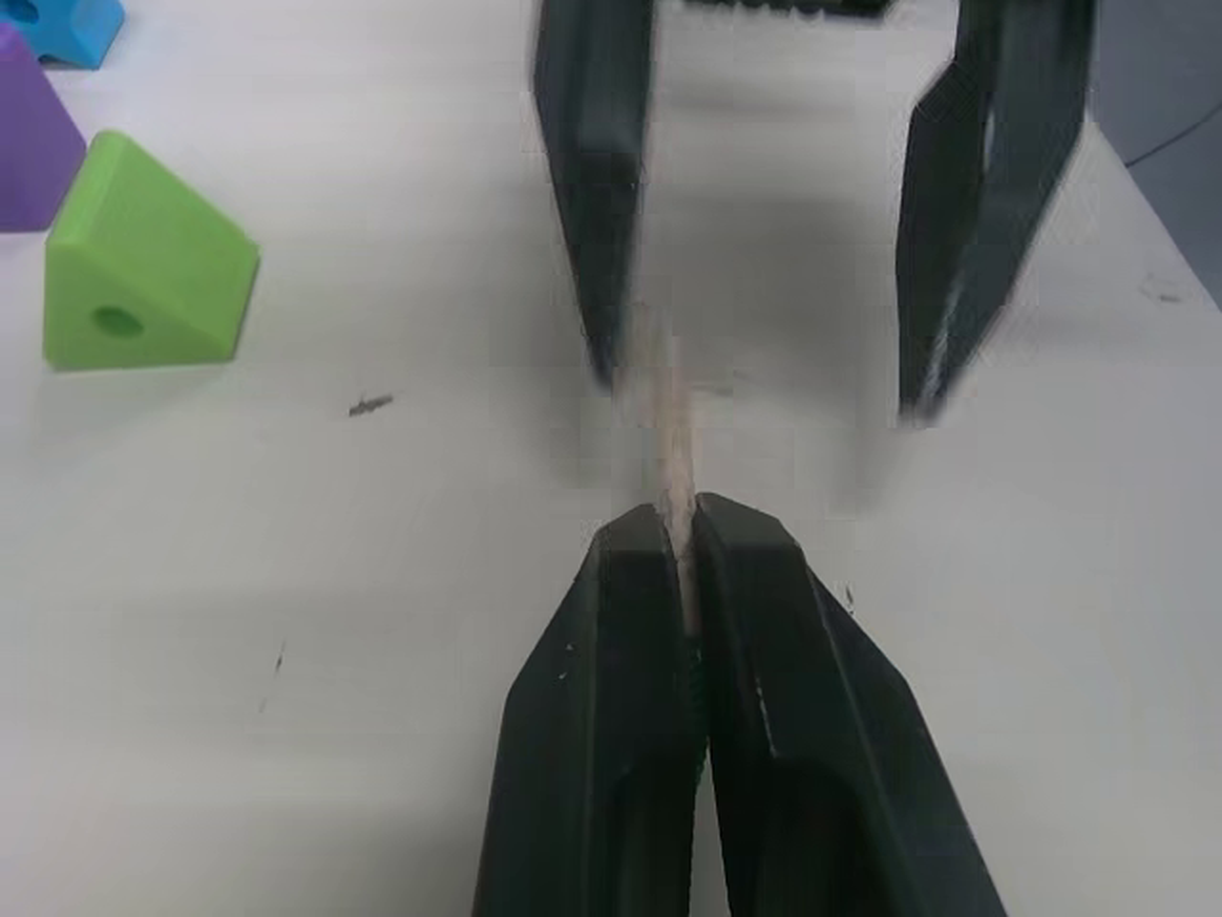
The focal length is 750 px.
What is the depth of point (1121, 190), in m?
0.16
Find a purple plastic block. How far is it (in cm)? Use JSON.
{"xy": [41, 138], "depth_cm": 15.0}
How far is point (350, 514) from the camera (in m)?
0.11
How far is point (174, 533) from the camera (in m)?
0.11
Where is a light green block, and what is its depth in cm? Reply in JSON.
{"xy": [149, 268], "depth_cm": 12.0}
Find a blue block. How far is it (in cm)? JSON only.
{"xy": [90, 29], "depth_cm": 18.6}
